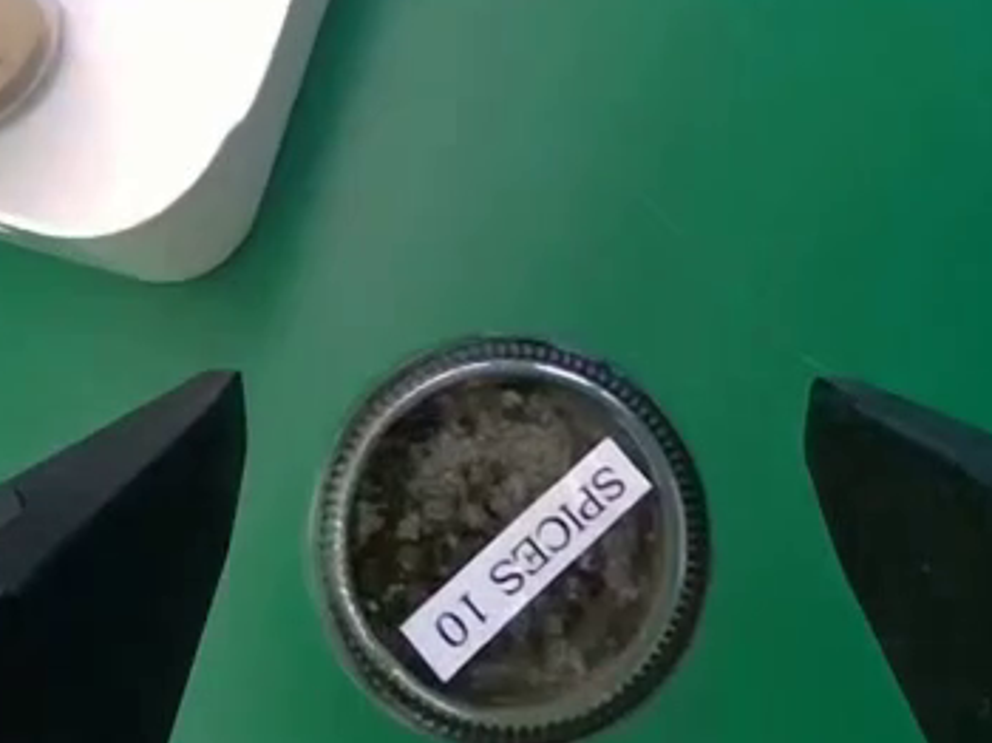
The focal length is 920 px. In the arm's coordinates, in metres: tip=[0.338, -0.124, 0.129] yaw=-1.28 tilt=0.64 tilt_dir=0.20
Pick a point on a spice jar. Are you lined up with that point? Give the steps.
Spice jar: pixel (514, 545)
Going straight down, the gripper lands at: (479, 435)
Gap right in the picture ≈ 0.005 m
Gap up in the picture ≈ -0.015 m
Picture right, in the arm's axes = (cos(yaw), sin(yaw)) = (cos(-1.28), sin(-1.28)) = (0.287, -0.958)
Picture up, in the arm's axes = (-sin(yaw), cos(yaw)) = (0.958, 0.287)
Move = gap right × picture right + gap up × picture up = 0.005 × (0.287, -0.958) + (-0.015) × (0.958, 0.287) = (-0.013, -0.009) m
Target = tip + move = (0.338, -0.124) + (-0.013, -0.009) = (0.325, -0.133) m
Length of the move = √((-0.013)² + (-0.009)²) = 0.016 m
Lined up (within 0.02 m)? 0.016 < 0.02, so yes
